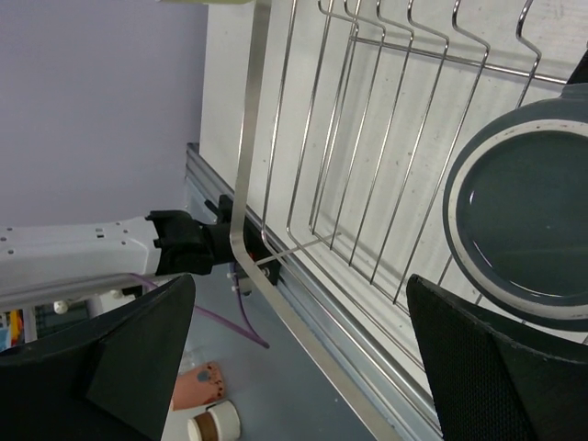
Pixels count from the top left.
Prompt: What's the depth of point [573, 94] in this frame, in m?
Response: Estimated at 0.117 m.

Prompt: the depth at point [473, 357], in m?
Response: The camera is 0.091 m from point [473, 357].

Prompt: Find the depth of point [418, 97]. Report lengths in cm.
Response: Roughly 29.1 cm from the viewpoint.

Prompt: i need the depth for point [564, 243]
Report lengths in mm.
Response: The depth is 118 mm.

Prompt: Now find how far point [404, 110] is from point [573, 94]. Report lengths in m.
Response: About 0.195 m.

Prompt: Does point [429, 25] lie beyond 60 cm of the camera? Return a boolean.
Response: false

